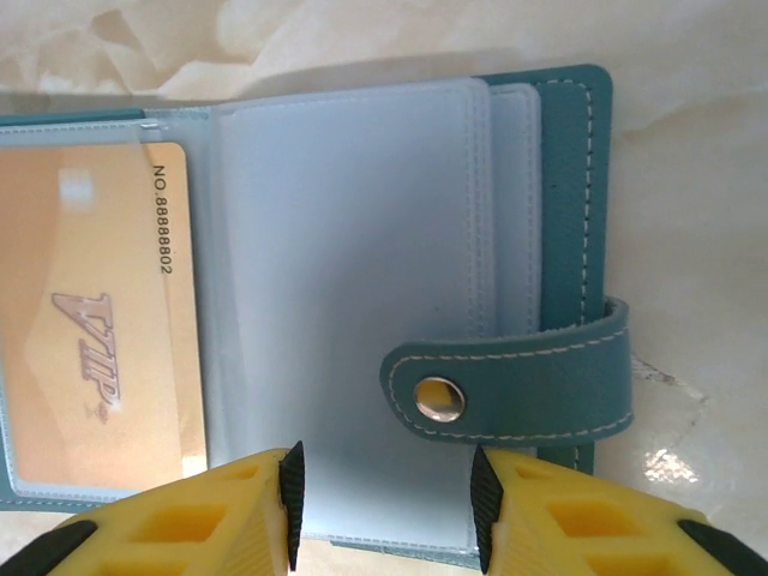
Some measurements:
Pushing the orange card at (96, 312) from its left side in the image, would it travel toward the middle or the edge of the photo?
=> The middle.
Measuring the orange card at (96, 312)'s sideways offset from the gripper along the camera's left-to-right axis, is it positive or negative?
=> Negative.
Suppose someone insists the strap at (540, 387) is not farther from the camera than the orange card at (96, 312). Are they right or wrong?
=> Right.
